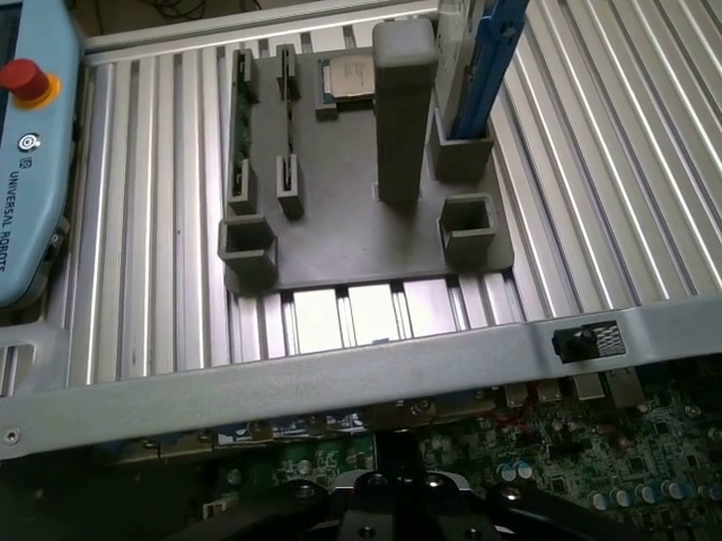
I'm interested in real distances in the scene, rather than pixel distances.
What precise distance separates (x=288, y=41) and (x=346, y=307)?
0.860 feet

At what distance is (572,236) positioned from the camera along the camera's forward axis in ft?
1.066

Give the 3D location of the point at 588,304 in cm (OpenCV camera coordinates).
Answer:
(15.7, 2.0, 30.4)

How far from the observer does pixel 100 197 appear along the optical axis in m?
0.360

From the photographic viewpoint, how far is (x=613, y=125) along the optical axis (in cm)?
36.1

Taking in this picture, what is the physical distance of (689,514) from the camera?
0.777ft

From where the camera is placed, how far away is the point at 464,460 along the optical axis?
0.835ft

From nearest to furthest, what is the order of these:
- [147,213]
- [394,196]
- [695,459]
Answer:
1. [695,459]
2. [394,196]
3. [147,213]

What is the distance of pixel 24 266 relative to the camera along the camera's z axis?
30.0 centimetres

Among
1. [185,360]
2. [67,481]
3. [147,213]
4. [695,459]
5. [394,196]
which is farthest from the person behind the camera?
[147,213]

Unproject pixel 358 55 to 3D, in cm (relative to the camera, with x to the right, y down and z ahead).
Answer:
(-0.2, -18.5, 37.2)

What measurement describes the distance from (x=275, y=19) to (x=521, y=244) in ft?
1.017

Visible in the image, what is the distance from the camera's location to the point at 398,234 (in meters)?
0.327

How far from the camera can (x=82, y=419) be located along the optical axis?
12.5cm

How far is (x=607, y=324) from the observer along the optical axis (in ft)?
0.418

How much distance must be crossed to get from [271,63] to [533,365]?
0.361 m

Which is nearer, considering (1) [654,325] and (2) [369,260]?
(1) [654,325]

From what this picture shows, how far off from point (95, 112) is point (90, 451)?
0.339m

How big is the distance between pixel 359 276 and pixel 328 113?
14.2cm

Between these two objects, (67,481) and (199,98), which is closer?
(67,481)

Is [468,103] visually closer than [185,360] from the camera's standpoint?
Yes

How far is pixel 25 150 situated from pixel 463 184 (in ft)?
1.089

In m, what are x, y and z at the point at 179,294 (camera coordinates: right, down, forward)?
(-0.133, 0.014, 0.326)
